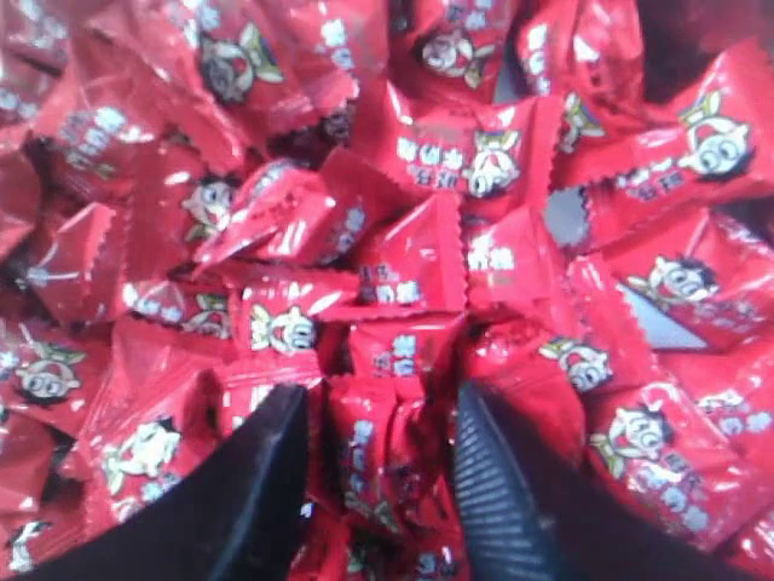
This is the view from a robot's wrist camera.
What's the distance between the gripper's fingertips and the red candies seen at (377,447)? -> 9 millimeters.
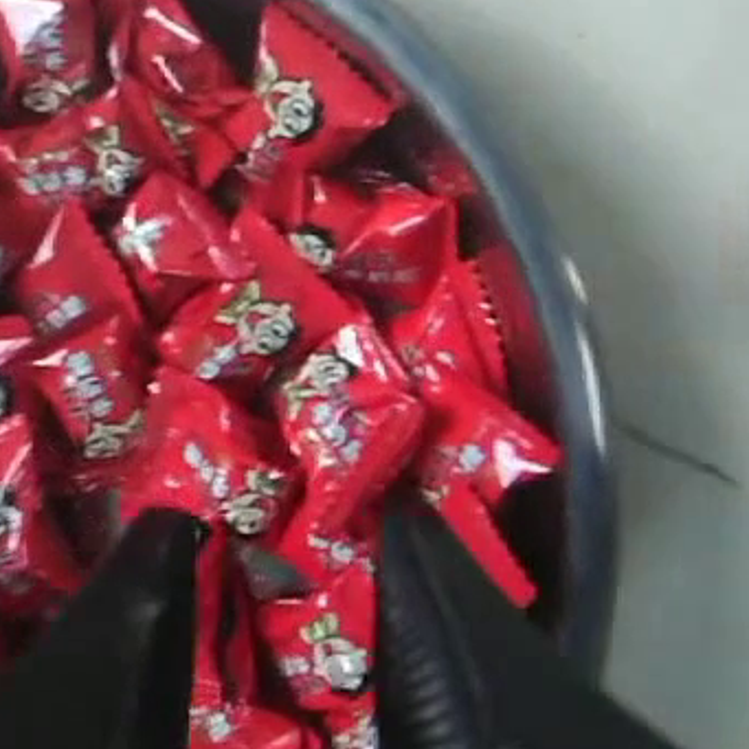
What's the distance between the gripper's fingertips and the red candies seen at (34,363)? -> 109 millimeters.
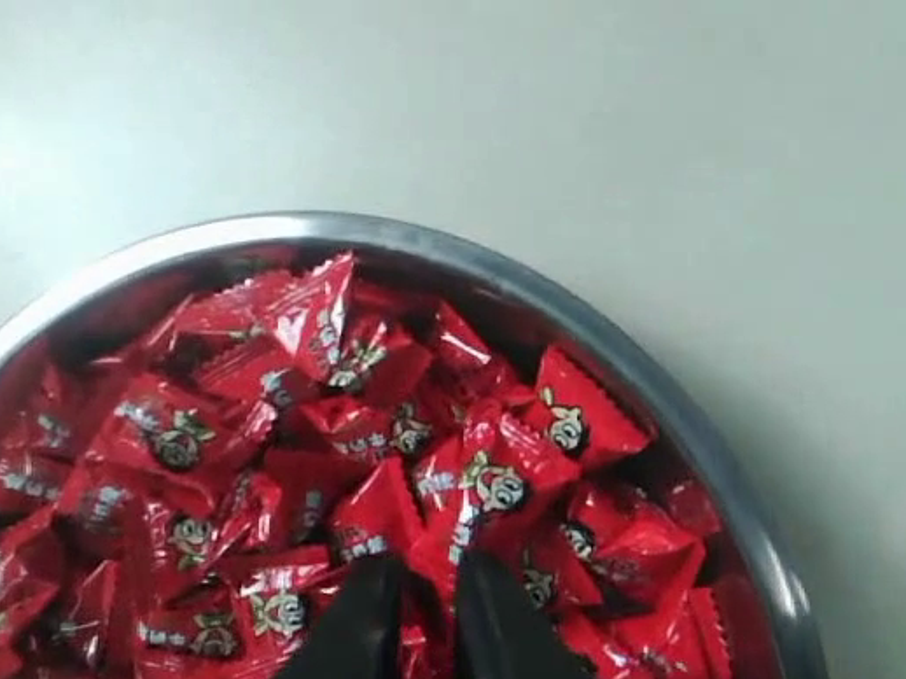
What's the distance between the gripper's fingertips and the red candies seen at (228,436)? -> 101 millimeters.
